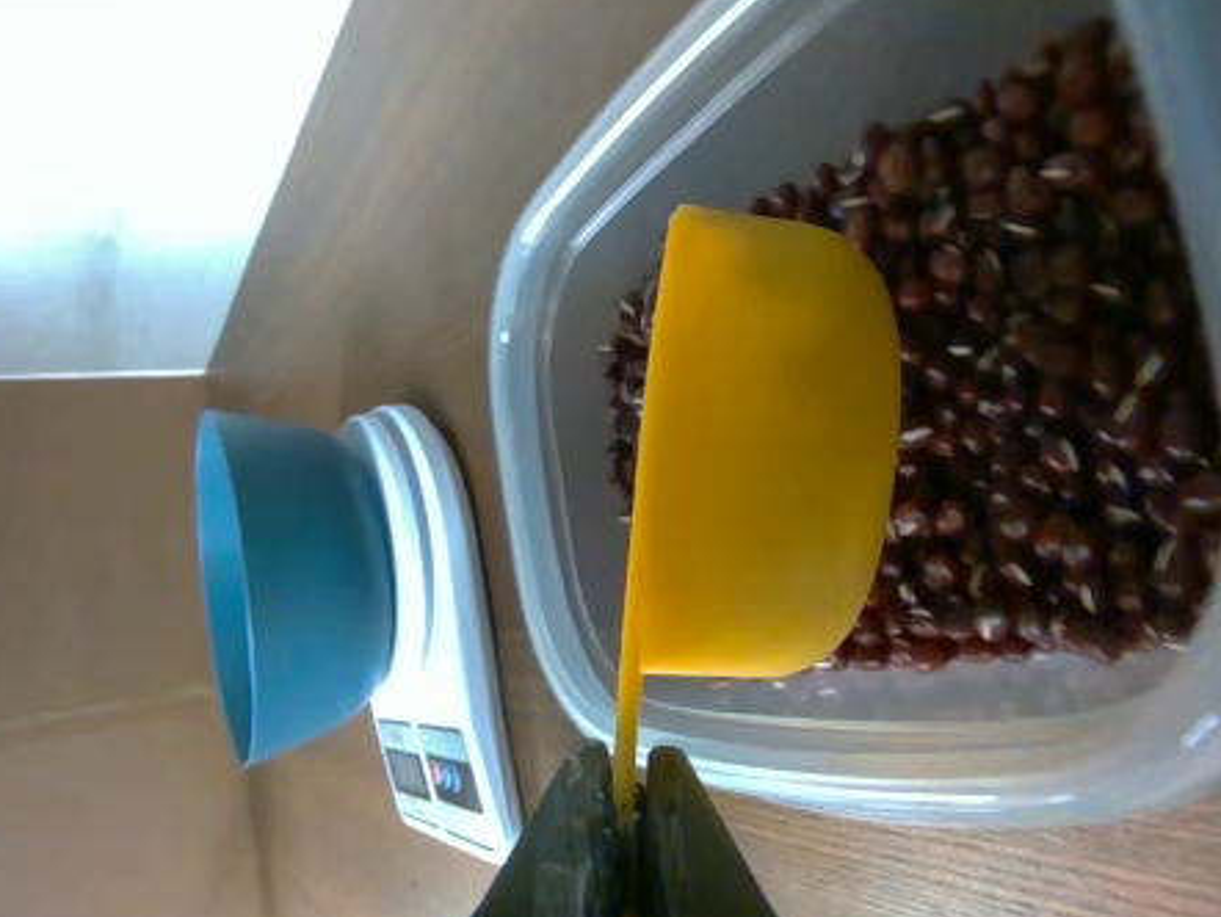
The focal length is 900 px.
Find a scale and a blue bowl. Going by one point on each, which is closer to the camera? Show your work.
Scale: at (435, 700), depth: about 41.6 cm
Blue bowl: at (294, 526), depth: about 37.4 cm
Compare the depths: 37.4 < 41.6
Closer: blue bowl
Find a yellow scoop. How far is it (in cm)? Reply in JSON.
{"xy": [766, 462], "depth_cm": 10.4}
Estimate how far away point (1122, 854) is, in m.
0.165
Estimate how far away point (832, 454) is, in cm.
10.7
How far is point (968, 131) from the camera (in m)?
0.144
